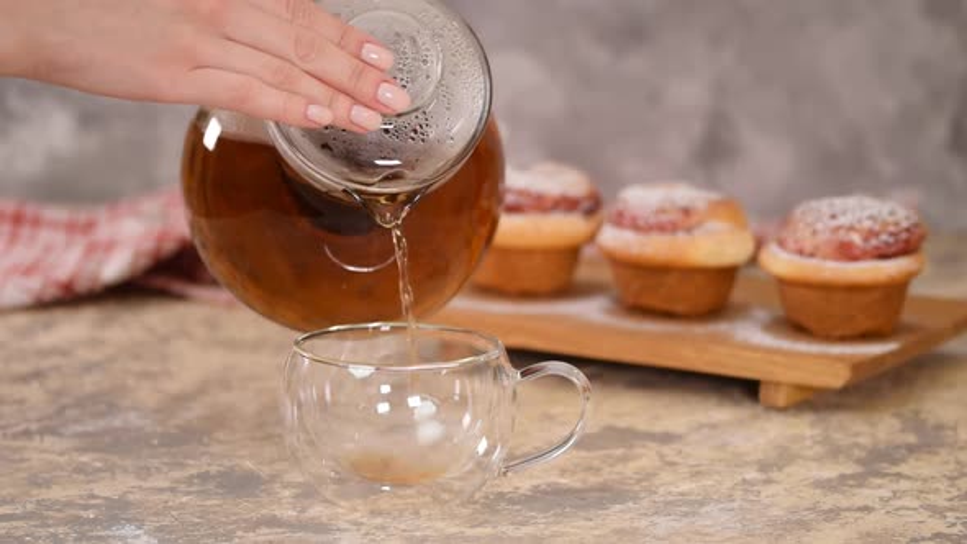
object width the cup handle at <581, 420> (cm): 3.0
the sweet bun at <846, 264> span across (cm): 7.3
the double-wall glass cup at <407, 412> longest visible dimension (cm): 11.2
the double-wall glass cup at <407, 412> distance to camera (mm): 799
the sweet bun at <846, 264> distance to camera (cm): 100.2
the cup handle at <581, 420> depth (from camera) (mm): 824
